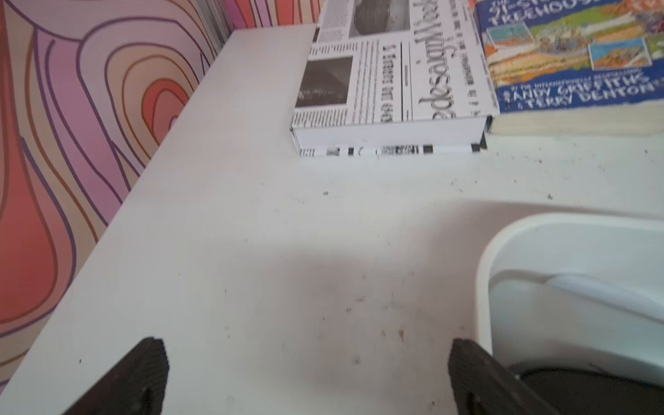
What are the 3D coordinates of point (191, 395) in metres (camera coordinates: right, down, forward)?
(-0.098, 0.121, 0.211)

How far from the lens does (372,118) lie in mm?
261

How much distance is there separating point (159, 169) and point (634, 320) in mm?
408

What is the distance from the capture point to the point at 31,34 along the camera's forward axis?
0.870ft

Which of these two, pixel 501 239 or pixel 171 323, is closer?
pixel 501 239

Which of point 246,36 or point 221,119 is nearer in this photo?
point 221,119

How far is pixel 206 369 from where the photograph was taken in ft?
0.713

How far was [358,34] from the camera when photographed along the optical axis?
0.334 m

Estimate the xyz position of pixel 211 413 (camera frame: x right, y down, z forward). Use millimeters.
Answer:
(-81, 127, 203)

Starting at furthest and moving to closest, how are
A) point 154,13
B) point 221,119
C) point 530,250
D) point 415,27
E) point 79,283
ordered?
point 154,13 > point 221,119 > point 415,27 > point 79,283 > point 530,250

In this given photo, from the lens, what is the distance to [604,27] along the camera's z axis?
287mm

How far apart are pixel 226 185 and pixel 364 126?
150mm

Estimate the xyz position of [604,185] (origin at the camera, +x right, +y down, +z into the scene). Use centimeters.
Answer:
(21.0, -1.7, 24.1)

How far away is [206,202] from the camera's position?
0.296m

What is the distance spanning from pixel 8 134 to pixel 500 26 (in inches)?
19.75

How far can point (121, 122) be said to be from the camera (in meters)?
0.362

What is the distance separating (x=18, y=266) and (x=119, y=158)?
0.476 ft

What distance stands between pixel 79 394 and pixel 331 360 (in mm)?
191

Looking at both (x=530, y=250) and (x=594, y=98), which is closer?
(x=530, y=250)

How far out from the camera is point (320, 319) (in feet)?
0.730

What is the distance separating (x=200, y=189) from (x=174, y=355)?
14.6 centimetres

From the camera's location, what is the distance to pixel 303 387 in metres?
0.203

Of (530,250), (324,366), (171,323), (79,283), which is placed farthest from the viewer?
(79,283)
